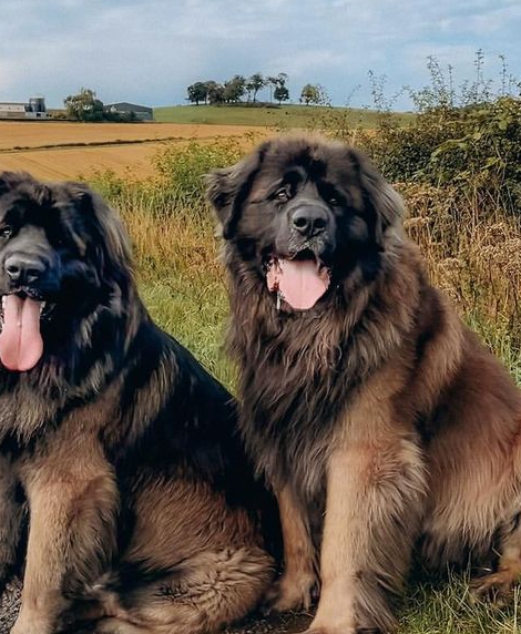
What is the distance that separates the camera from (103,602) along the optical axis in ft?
10.8

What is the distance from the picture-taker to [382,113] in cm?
1207

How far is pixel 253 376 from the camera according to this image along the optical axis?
11.7 feet

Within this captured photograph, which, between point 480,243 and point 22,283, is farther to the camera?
point 480,243

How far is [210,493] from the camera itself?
3.45 metres

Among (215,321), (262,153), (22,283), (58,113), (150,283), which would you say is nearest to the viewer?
(22,283)

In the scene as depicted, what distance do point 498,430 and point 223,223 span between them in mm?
1403

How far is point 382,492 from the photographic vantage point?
3.21m

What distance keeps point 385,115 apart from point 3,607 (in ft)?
32.7

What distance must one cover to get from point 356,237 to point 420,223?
4.90 m

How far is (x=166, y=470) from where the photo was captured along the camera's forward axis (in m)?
3.35

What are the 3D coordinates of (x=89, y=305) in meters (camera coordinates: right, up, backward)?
(-0.67, 0.05, -3.18)

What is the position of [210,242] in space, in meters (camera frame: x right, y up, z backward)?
(-0.68, 1.01, -11.04)

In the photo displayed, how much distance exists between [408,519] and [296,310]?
0.90 metres

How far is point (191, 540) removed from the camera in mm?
3345

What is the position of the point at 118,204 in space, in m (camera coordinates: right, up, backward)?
(-2.72, 2.15, -15.54)

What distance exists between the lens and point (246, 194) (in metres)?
3.49

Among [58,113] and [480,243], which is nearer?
[480,243]

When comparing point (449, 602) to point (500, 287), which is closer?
point (449, 602)

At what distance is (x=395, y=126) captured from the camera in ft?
38.2

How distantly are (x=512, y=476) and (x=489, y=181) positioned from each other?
669 centimetres

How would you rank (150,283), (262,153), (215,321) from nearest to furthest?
(262,153) < (215,321) < (150,283)

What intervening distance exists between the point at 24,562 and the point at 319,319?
4.91 ft
